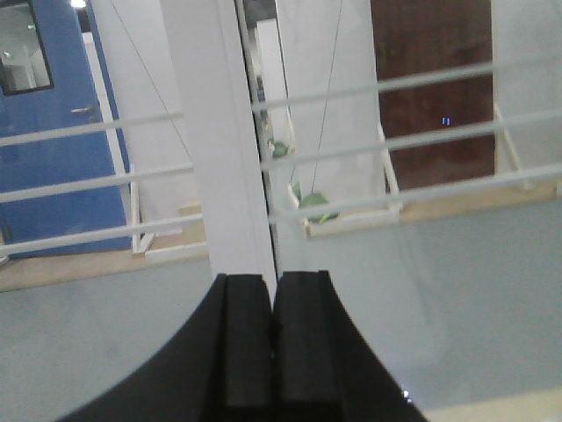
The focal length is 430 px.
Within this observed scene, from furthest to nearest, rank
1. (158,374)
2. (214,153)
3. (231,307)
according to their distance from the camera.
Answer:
(214,153) → (231,307) → (158,374)

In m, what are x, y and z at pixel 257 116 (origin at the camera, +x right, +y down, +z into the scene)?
(-0.019, -0.096, 0.552)

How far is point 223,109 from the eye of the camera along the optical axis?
1.669ft

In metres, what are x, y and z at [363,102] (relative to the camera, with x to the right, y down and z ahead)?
(0.111, -0.108, 0.529)

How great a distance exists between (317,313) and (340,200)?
459mm

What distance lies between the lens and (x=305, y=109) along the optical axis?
54.6cm

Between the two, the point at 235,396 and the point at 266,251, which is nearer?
the point at 235,396

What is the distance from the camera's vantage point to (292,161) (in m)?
0.559

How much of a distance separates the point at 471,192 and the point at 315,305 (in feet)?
1.698

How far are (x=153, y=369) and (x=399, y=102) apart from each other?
0.495 m

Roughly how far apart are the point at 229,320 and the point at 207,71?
45.1cm

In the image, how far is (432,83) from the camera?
0.512m

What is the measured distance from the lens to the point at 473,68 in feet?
1.671

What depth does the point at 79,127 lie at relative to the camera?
0.520m

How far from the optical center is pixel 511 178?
0.544 metres

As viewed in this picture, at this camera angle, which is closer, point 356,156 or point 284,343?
point 284,343

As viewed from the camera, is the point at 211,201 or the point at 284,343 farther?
the point at 211,201

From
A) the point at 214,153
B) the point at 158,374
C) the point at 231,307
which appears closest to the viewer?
the point at 158,374

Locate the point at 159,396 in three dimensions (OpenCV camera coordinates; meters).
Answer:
(-0.018, 0.032, 0.069)

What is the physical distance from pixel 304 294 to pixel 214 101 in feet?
1.433

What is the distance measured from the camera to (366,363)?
8.0 cm

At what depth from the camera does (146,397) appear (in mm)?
68

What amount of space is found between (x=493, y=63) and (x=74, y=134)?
503mm
